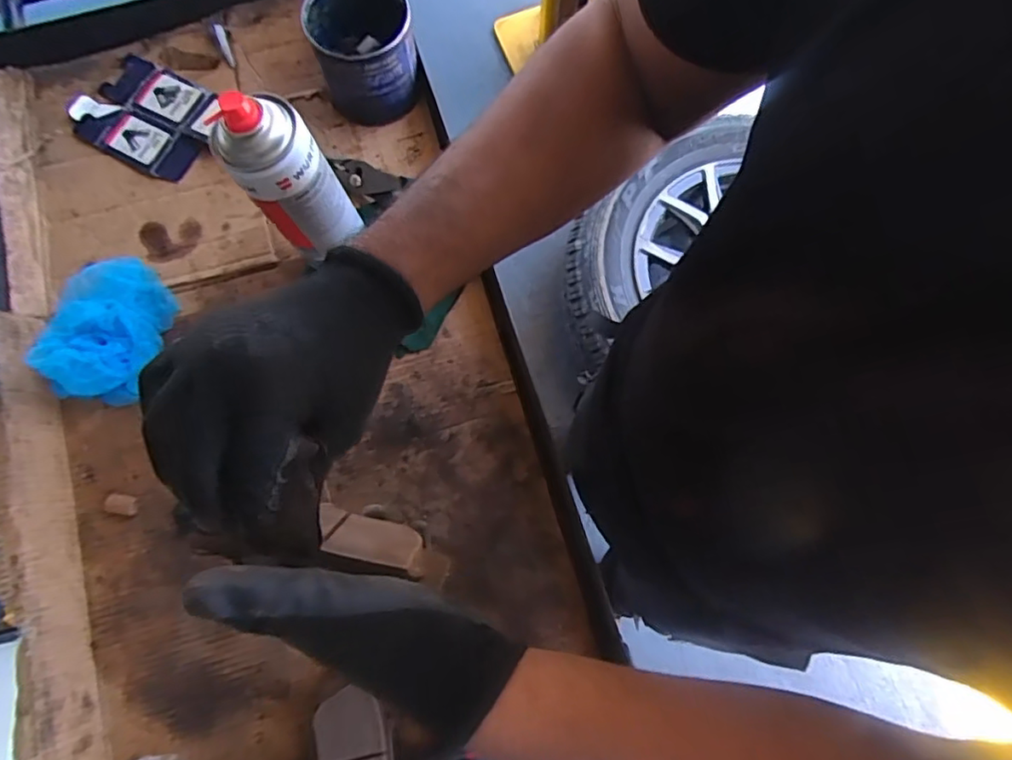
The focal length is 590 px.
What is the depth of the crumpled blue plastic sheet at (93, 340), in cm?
55.0
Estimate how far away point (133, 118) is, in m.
0.624
